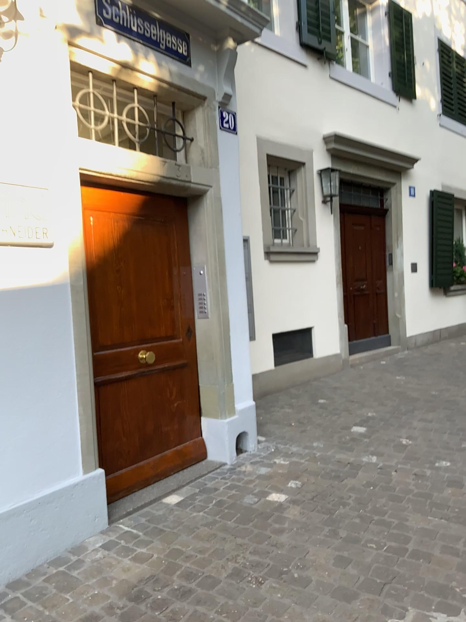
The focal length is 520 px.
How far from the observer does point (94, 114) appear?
3611 mm

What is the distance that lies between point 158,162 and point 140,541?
2.06 meters

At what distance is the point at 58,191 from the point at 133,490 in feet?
5.59

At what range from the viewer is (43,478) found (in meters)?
2.42

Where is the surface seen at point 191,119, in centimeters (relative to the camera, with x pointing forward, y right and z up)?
(351, -27, 125)

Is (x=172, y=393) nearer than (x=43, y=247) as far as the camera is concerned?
No

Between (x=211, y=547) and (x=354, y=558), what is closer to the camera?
(x=354, y=558)

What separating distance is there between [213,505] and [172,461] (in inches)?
24.4

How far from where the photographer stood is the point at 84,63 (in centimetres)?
279

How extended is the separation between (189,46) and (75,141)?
1.21 meters

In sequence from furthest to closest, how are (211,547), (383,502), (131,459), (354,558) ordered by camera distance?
1. (131,459)
2. (383,502)
3. (211,547)
4. (354,558)

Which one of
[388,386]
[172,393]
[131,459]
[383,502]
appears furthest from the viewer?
[388,386]

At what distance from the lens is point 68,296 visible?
2.57m

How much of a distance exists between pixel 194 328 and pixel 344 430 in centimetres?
136

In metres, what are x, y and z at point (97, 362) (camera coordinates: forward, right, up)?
(2.98, -0.77, -0.33)

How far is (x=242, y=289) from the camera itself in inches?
151

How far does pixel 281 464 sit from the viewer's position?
10.8 ft

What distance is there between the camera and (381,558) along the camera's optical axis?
221 cm

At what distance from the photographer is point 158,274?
132 inches

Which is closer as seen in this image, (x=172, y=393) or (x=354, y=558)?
(x=354, y=558)

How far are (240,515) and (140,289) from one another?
1445mm

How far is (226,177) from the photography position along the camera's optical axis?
348cm

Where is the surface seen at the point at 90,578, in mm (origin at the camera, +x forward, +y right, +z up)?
(2199, -603, -1161)
